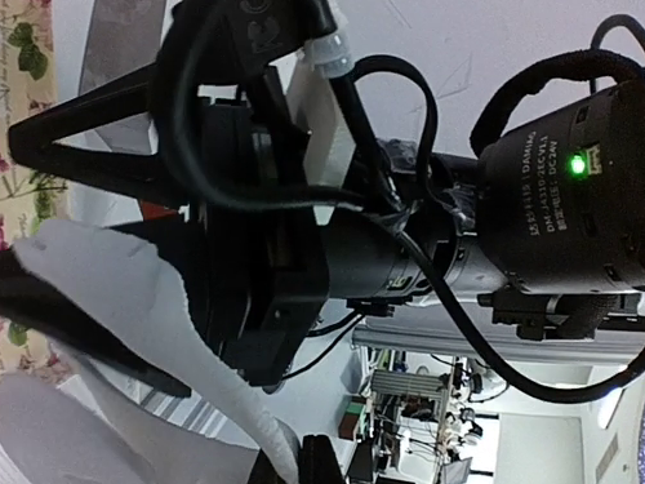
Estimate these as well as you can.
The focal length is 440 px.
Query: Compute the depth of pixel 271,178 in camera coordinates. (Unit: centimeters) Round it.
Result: About 12cm
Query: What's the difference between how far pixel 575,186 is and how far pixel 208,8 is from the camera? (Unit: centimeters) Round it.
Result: About 5cm
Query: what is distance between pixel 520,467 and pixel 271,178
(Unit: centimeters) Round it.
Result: About 568cm
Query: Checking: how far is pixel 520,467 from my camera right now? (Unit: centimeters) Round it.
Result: About 447cm
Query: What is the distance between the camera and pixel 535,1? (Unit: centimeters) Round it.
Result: About 46cm
